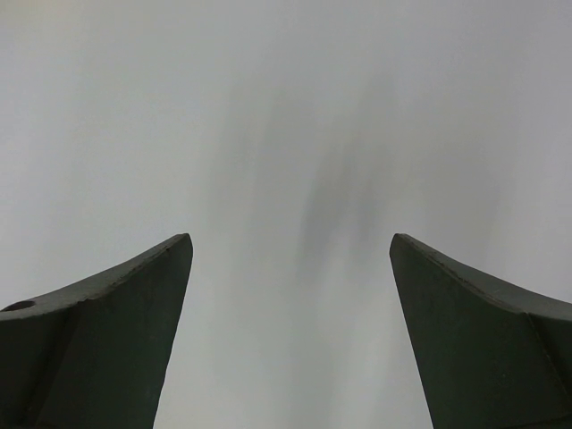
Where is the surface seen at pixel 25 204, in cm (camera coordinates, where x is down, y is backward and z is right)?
(-1.1, -39.9, -31.0)

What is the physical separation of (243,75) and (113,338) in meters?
0.325

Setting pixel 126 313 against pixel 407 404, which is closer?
pixel 126 313

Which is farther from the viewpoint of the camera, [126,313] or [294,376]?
[294,376]

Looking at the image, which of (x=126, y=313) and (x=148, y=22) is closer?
(x=126, y=313)

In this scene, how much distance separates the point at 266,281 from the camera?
13.06 inches

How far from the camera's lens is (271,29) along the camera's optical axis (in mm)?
358

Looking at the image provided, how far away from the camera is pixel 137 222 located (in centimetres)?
36.5

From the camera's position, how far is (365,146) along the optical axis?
12.79 inches

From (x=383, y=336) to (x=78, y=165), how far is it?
0.373 meters

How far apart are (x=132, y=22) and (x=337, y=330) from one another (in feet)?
1.318

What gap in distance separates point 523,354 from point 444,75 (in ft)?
1.028

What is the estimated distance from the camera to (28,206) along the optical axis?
0.398 m

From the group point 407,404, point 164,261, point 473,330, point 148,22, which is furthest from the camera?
point 148,22

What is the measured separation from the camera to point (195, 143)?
359 mm

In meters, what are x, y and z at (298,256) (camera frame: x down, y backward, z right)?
(0.040, -0.328, 0.009)

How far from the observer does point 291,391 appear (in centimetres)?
31.9

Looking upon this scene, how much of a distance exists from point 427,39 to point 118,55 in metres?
0.334

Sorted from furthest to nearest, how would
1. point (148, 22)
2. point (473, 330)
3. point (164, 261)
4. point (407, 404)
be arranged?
point (148, 22) → point (407, 404) → point (164, 261) → point (473, 330)

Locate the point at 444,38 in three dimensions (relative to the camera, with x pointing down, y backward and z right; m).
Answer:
(-0.166, -0.324, 0.147)

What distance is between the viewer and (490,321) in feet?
0.251

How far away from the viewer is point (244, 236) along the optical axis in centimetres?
33.9

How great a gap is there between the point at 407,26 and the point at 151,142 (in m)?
0.285
